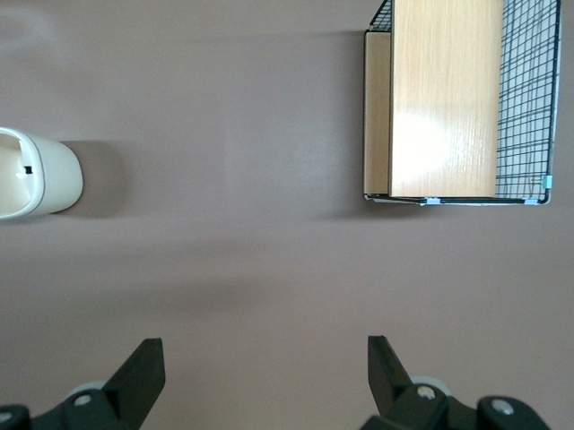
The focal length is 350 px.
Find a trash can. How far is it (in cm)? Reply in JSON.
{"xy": [40, 172], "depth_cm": 49.3}
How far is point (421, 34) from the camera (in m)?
0.478
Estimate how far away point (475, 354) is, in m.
0.690
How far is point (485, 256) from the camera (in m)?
0.674
